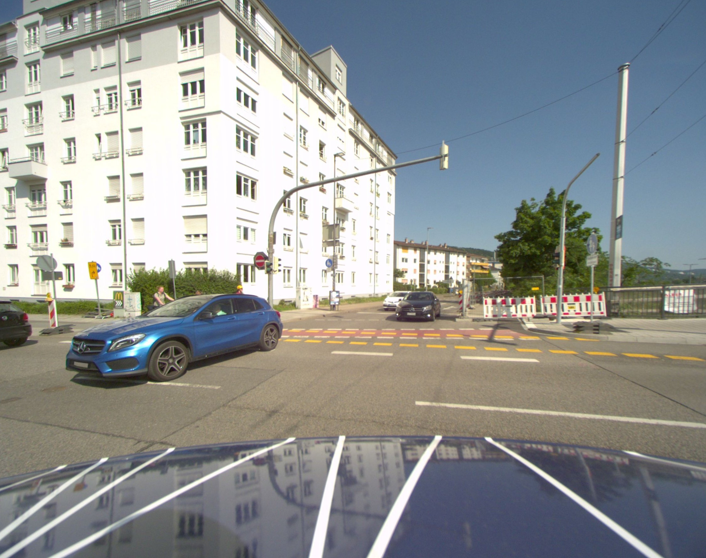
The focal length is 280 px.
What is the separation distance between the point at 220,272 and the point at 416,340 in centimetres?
1171

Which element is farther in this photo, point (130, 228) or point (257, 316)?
point (130, 228)

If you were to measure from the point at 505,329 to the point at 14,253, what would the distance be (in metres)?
32.4

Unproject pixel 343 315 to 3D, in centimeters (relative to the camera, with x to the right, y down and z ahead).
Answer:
(-66, 235, 1788)

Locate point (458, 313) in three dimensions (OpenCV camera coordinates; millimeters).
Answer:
(7190, 2417, 19698)

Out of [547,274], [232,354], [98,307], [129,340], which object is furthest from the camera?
[547,274]

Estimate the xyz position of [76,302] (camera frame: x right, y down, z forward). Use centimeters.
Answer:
(-1917, 164, 1885)

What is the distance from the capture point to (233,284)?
52.3 feet

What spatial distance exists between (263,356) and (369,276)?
2779 cm

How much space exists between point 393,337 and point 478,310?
598 inches

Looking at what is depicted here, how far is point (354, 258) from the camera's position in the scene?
29564mm

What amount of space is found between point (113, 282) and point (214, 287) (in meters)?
8.88

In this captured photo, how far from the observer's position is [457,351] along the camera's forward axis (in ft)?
25.1

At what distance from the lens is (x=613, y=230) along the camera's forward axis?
42.3 feet

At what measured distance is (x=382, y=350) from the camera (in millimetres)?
7861

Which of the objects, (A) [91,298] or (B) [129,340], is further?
(A) [91,298]

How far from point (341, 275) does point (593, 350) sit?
22483mm

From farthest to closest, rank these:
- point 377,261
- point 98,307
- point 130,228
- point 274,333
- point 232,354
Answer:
point 377,261
point 130,228
point 98,307
point 274,333
point 232,354

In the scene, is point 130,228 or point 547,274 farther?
point 547,274

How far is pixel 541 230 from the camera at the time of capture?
26460 mm

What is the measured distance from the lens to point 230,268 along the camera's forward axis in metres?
16.9

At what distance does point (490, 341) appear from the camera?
9.13 m

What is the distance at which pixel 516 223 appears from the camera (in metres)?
28.3
